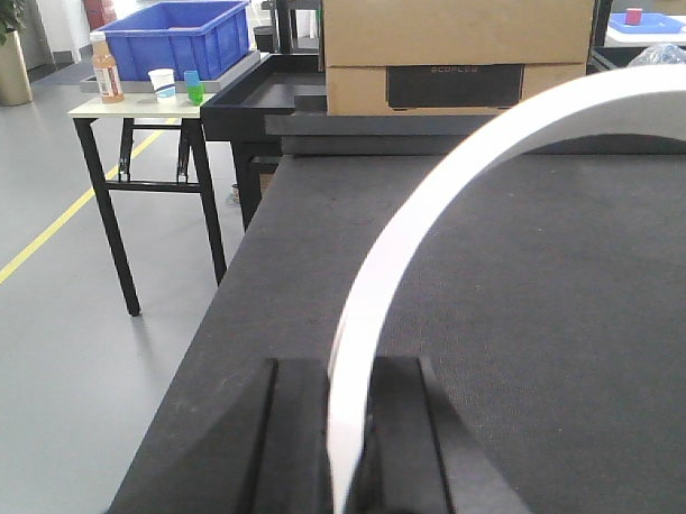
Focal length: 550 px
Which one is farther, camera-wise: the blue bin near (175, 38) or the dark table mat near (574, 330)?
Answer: The blue bin is further away.
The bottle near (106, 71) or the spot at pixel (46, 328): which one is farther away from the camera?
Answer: It's the spot at pixel (46, 328).
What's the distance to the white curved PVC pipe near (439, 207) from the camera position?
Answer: That's 0.11 meters.
